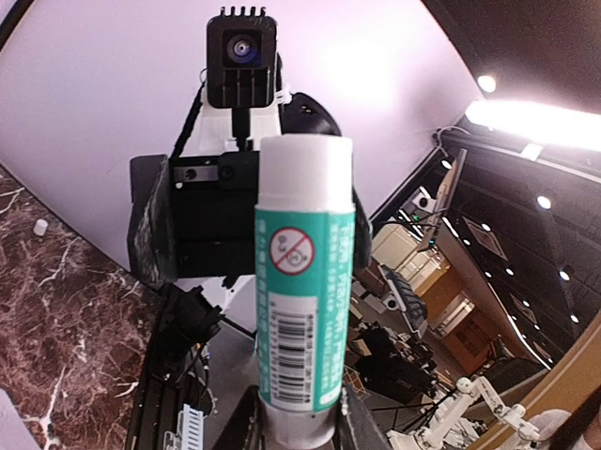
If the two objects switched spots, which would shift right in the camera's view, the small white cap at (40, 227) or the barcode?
The small white cap.

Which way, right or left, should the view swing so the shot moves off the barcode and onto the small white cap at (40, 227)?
Left.

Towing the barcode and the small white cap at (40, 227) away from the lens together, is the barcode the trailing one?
Yes.

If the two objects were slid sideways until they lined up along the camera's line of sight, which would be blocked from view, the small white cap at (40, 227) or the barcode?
The small white cap.

